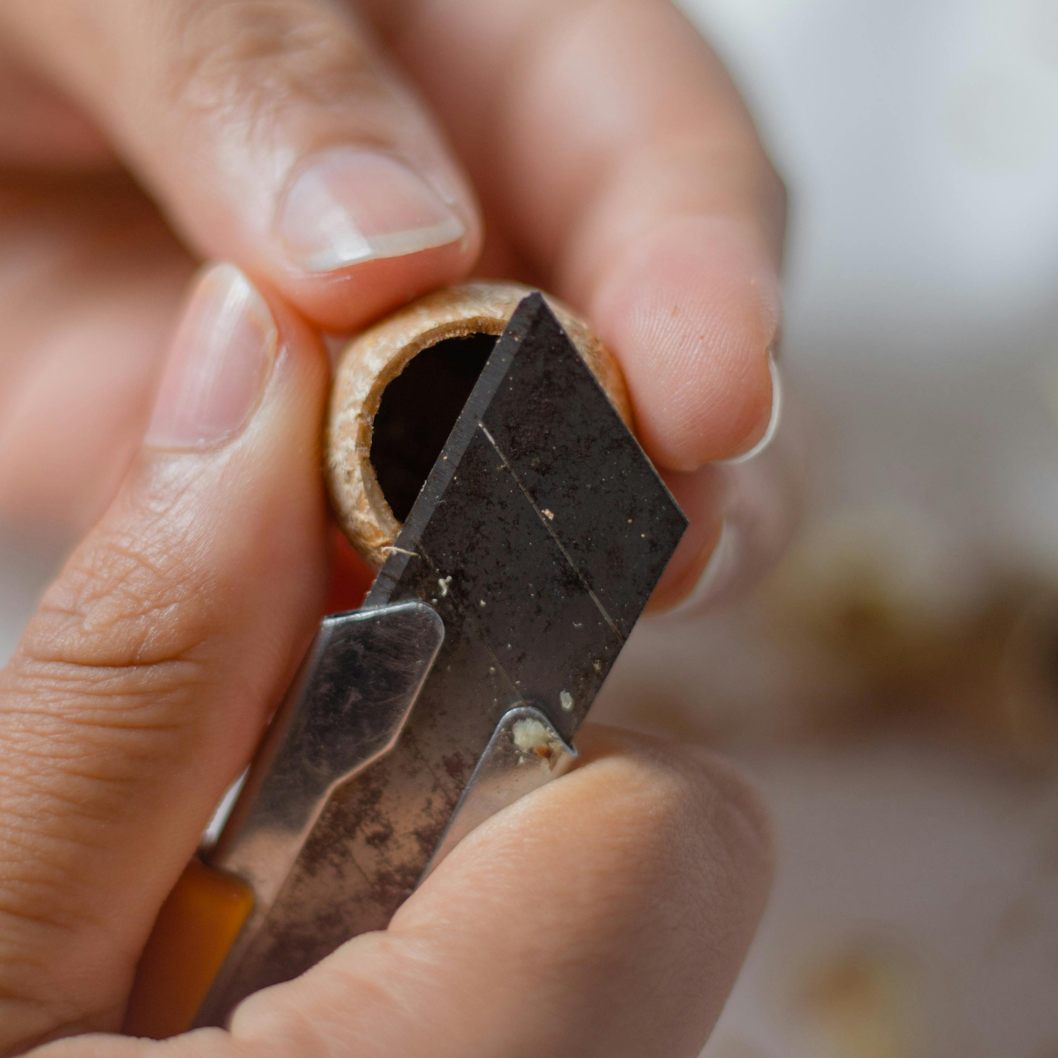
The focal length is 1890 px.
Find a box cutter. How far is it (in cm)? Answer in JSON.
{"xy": [432, 674], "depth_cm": 15.2}
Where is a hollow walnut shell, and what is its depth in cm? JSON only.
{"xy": [390, 362], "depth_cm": 15.9}
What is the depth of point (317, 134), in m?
0.170
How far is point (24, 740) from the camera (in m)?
0.154
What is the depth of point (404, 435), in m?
0.177
